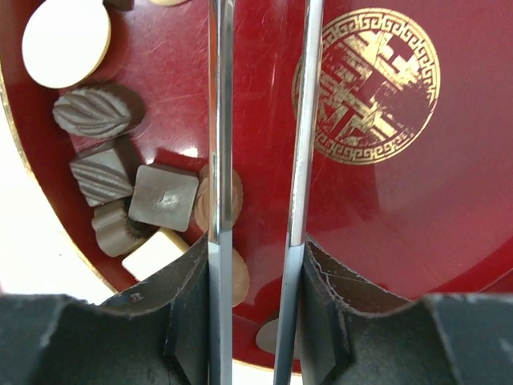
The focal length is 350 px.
Prompt: How much farther forward along the approach axis is the red plate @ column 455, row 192 than the fingertips, in centimetres?
Response: 3.5cm

Prompt: How far left or right should I steer the arm to line up with the red plate, in centimetres?
Response: right 10.5cm

Prompt: How long is a straight line from the fingertips to the chocolate @ column 99, row 110, in centimetres?
Response: 8.4cm

Prompt: Is the gold emblem leftwards compared to the claw?
Response: nope

Prompt: What is the remaining forward travel for the fingers to reach the gold emblem, in centimetres?
Response: 6.1cm

